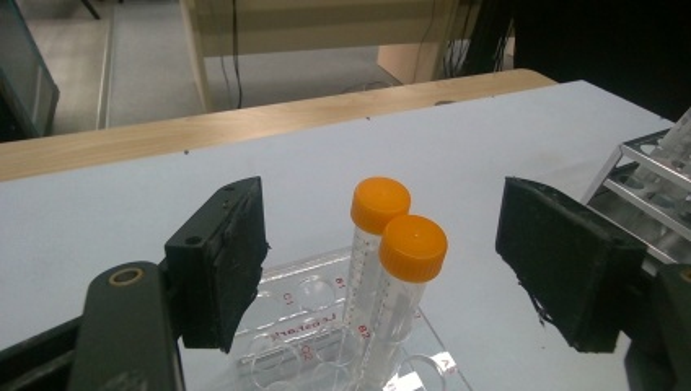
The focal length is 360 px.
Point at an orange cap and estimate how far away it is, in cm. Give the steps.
Location: (413, 245)
Edges: (381, 240), (444, 256)
Span in the image = √((444 - 381)² + (256 - 240)²) = 65 px
Real span ≈ 2.0 cm
Distance from the camera = focal length · real span / span in the image = 360 · 2.0 / 65 = 11.1 cm
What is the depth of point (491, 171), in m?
0.353
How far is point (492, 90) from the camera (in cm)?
55.6
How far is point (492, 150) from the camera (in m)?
0.383
